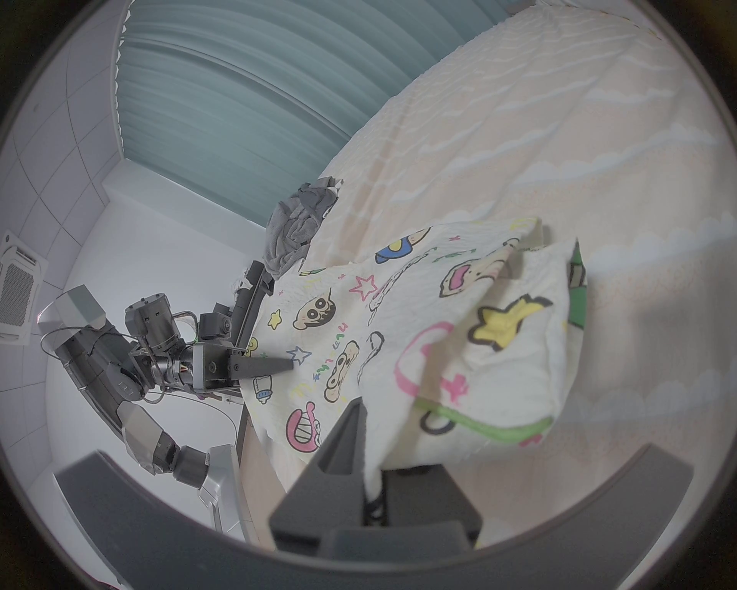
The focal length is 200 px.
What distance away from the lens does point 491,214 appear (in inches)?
5.33

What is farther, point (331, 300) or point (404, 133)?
point (404, 133)

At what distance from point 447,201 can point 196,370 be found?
29.6 cm

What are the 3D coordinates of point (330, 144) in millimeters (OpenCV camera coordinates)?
(-279, -1154, 1260)

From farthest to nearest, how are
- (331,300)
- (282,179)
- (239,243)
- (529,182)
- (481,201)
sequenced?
(239,243) → (282,179) → (331,300) → (481,201) → (529,182)

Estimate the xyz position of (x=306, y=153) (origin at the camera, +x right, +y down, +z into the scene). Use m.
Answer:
(-0.493, -1.156, 1.347)

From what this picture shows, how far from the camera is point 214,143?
1193 mm

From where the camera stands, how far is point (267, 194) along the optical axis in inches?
70.57

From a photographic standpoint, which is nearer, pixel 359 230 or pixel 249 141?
pixel 359 230

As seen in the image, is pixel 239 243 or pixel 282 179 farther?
pixel 239 243

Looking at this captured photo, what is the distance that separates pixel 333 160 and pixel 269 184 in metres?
0.967

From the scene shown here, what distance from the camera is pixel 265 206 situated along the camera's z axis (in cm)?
196.7

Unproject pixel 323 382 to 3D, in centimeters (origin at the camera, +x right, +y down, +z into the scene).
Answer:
(-4.7, 9.2, 19.9)

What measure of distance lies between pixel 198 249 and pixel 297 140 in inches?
66.78

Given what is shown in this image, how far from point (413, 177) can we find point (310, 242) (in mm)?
436

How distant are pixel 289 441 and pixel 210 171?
2472mm

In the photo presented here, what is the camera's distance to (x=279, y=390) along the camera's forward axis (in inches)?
7.55

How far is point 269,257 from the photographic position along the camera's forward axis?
0.571 m

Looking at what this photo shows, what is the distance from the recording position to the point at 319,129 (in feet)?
3.769

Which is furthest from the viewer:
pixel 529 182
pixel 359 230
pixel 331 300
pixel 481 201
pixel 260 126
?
pixel 260 126

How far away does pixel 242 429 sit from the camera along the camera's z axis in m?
1.800

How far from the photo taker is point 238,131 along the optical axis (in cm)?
112.2

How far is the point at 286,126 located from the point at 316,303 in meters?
1.639
